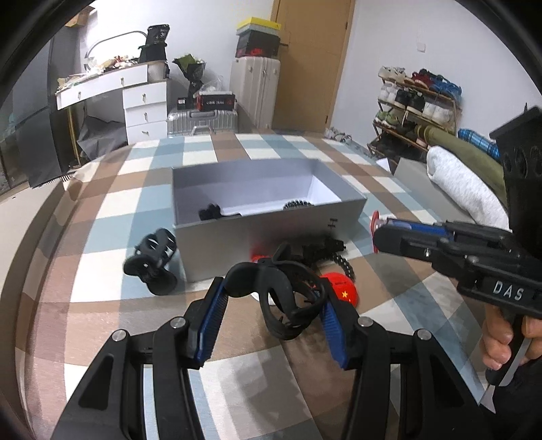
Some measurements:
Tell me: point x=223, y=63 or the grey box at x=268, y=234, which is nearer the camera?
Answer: grey box at x=268, y=234
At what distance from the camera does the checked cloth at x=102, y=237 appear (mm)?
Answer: 185
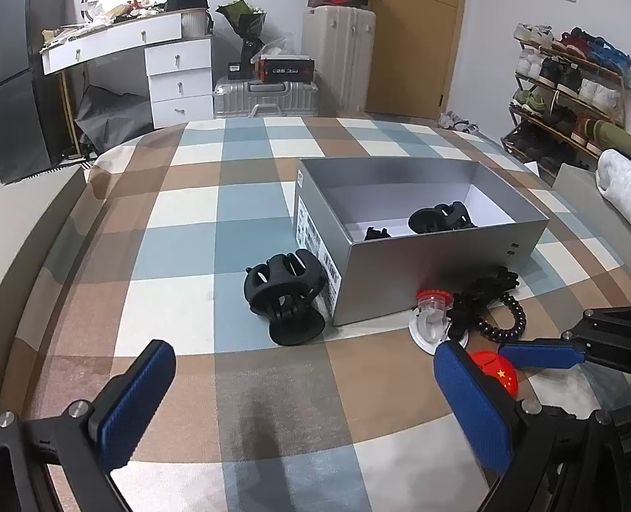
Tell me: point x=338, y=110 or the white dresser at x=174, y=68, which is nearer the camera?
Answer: white dresser at x=174, y=68
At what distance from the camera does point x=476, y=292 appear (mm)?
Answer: 182
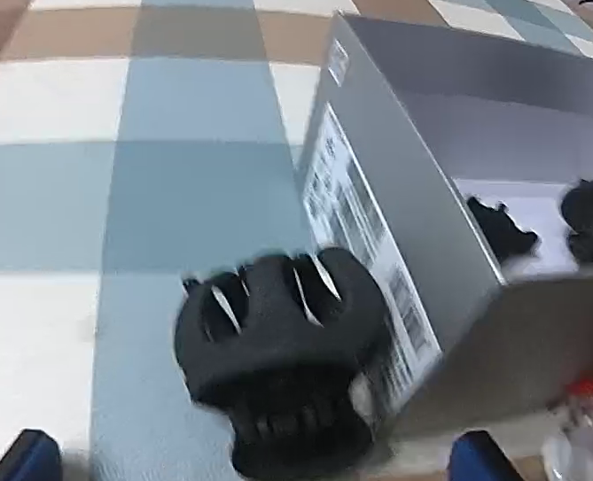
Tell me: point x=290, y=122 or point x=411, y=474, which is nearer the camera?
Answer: point x=411, y=474
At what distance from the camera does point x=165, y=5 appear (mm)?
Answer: 275
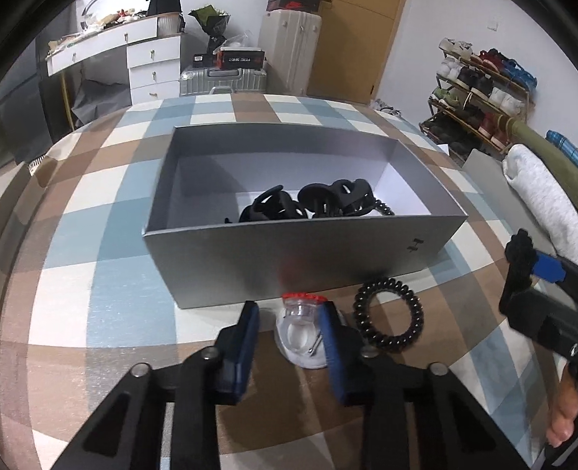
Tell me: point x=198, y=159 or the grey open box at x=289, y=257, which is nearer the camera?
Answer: grey open box at x=289, y=257
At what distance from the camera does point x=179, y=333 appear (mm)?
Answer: 111
